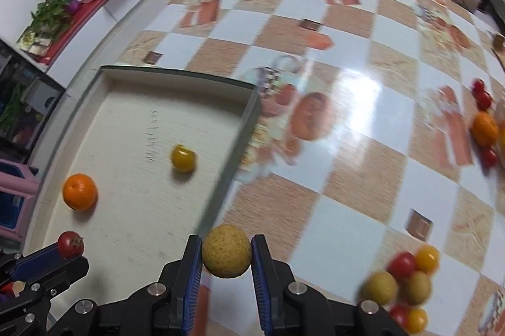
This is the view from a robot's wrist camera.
(1) A vertical partition drawn in the image halfway between the small round yellow tomato at pixel <184, 159> and the red cherry tomato at pixel <70, 243> splits the picture in two. Which part holds the red cherry tomato at pixel <70, 243>: left or right?
Solution: Left.
(2) With the camera looking straight north, which compass direction, west or east, leads from the small round yellow tomato at pixel <184, 159> toward the red cherry tomato at pixel <70, 243>?
Solution: West.
